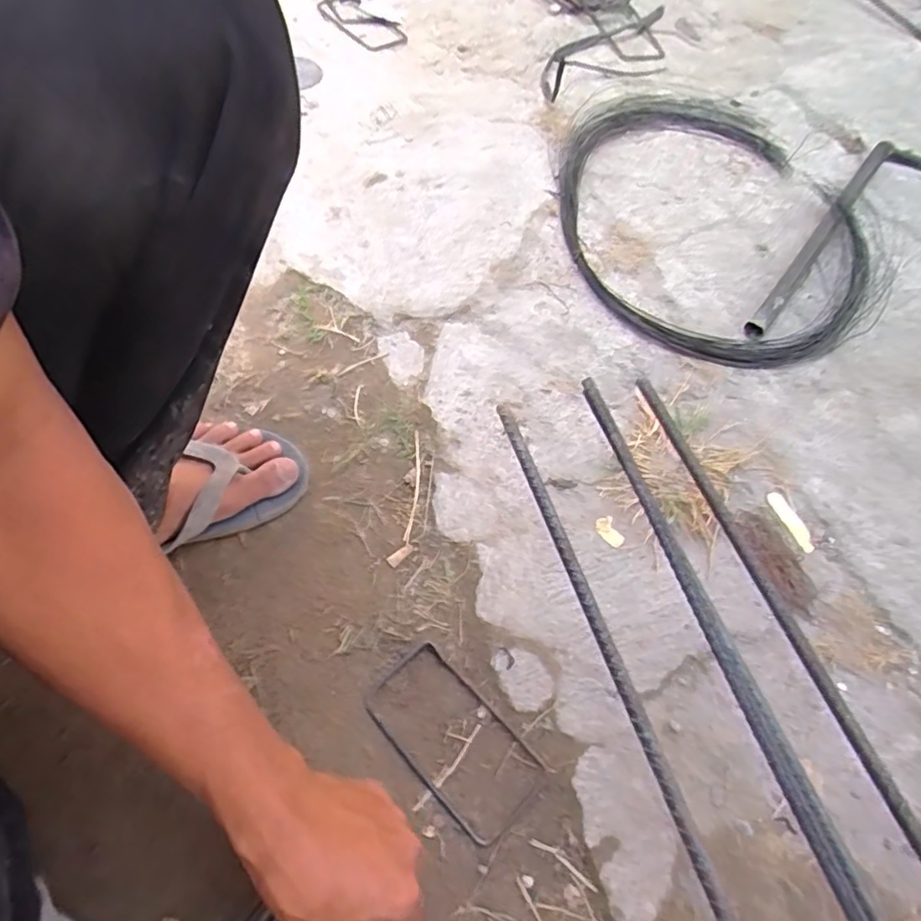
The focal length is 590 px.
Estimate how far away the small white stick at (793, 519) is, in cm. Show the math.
Endpoints: (770, 492), (813, 551)
Physical size ≈ 6.8 cm
Size in the image = √((813 − 770)² + (551 − 492)²) = 73 px
Distance from the camera = focal length × physical size / size in the image = 590 × 6.8 / 73 = 55.0 cm
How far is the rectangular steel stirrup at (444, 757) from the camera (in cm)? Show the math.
Endpoints: (384, 674), (517, 819)
Physical size ≈ 15.4 cm
Size in the image = √((517 − 384)² + (819 − 674)²) = 197 px
Distance from the camera = focal length × physical size / size in the image = 590 × 15.4 / 197 = 46.1 cm
